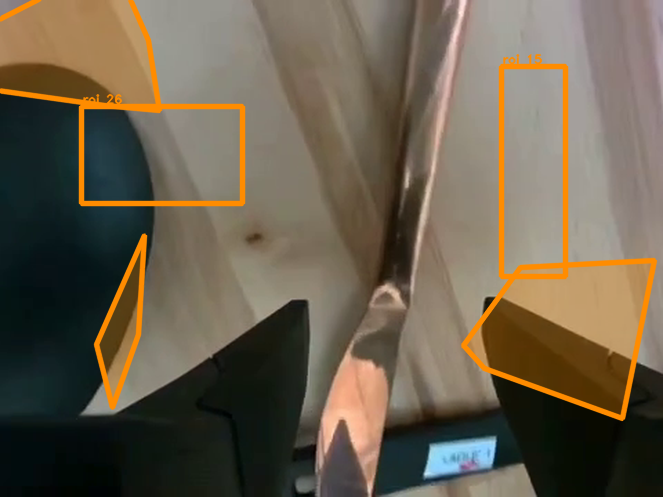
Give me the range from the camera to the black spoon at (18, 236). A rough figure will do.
The depth is 10 cm.
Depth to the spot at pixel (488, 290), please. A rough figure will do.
The depth is 13 cm.
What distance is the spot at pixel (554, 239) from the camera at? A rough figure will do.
Close to 12 cm.
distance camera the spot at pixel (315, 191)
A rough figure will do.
The spot at pixel (315, 191) sits about 12 cm away.
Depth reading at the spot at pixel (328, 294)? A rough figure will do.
It's roughly 13 cm from the lens.
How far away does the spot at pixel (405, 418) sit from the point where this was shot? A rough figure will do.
It's roughly 14 cm from the lens.
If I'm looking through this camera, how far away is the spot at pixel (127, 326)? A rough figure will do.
I'd say 12 cm.
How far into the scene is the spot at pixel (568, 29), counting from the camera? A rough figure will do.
11 cm or so.
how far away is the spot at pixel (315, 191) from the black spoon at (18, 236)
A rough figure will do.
I get 7 cm.
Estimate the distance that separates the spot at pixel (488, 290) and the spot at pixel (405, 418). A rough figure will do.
Estimated: 5 cm.
